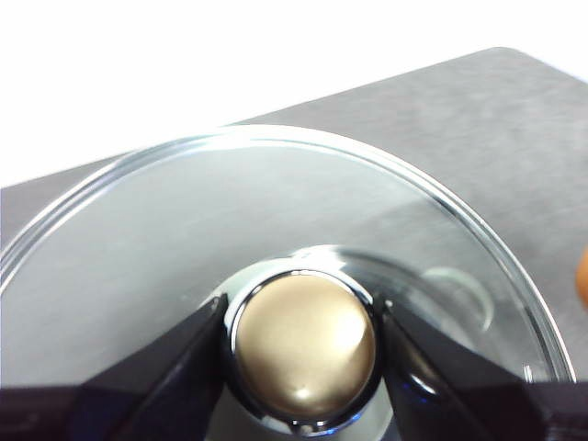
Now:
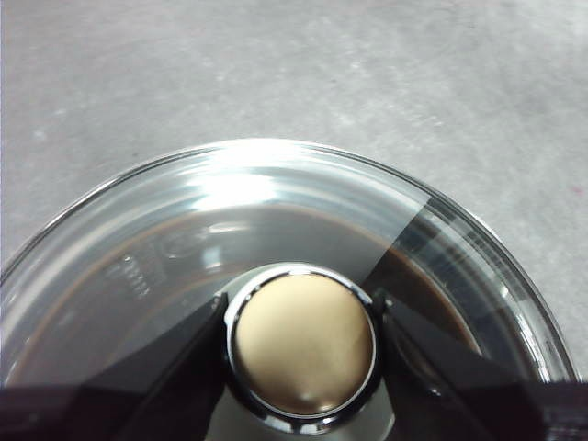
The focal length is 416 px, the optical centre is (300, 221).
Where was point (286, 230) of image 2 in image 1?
hidden
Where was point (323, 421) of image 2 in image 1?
moved
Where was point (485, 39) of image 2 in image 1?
[495, 160]
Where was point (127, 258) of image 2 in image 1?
hidden
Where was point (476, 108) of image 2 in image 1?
[489, 212]
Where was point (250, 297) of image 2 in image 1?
moved
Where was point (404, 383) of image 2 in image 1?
on the gripper
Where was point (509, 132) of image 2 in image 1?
[517, 229]
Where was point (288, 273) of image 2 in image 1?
moved
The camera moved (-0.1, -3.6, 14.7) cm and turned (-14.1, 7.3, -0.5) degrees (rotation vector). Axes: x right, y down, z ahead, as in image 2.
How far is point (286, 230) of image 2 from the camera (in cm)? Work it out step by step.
In image 1: hidden, so can't triangulate
Depth by eye: about 20.4 cm
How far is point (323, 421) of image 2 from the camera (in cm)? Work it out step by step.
In image 1: it moved, so can't triangulate
Depth by eye: about 10.7 cm
